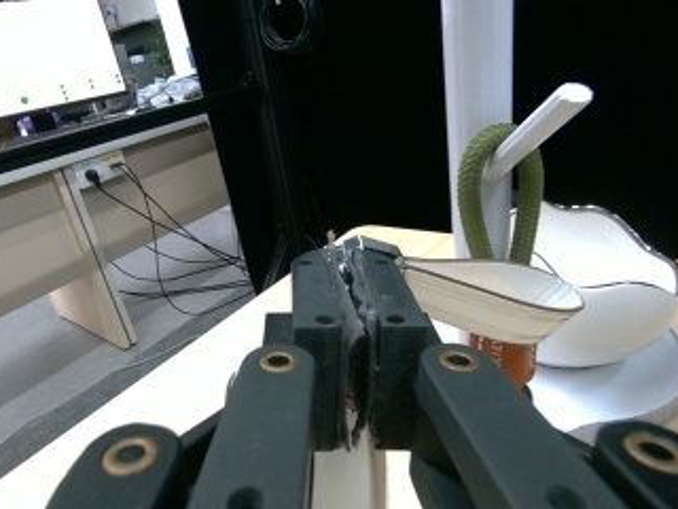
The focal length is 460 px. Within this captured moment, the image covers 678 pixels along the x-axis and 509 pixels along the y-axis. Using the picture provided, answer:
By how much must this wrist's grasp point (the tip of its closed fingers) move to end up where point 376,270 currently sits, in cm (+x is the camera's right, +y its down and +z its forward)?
(0.7, -0.3, -1.1)

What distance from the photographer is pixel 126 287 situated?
1.948 m

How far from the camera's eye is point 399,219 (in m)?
1.253

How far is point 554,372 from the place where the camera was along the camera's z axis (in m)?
0.309

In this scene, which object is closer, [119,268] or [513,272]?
[513,272]

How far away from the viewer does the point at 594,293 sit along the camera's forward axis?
10.18 inches

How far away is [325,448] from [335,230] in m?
1.327

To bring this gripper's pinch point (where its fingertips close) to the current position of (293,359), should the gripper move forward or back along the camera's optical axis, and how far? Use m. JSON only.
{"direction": "back", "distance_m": 0.042}

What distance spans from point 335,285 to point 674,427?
11.08 inches

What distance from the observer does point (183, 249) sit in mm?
2069

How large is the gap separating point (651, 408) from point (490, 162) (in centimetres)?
22.0

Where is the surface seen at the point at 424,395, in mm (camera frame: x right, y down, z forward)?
(13, 22, 71)

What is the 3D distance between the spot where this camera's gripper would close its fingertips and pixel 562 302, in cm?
7.0

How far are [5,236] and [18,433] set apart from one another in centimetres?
56.9

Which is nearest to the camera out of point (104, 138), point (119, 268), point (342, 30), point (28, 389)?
point (104, 138)

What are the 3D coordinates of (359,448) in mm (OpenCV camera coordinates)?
(4, 36, 87)

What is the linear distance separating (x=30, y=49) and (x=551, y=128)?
5.829 ft

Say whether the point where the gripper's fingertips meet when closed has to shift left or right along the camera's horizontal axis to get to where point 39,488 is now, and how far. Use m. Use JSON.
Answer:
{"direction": "left", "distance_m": 0.202}

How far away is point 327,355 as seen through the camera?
80 millimetres

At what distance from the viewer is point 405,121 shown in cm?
111.1

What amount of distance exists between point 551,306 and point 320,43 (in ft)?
3.790

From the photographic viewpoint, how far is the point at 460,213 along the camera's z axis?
153mm

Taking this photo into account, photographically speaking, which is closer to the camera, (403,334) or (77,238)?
(403,334)

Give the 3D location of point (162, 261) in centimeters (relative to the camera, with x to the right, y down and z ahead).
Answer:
(-82.7, 3.4, 207.7)

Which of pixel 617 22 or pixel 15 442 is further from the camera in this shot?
pixel 15 442

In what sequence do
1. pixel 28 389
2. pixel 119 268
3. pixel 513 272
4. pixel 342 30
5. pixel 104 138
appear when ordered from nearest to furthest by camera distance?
pixel 513 272 < pixel 104 138 < pixel 342 30 < pixel 28 389 < pixel 119 268

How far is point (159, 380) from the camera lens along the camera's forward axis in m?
0.379
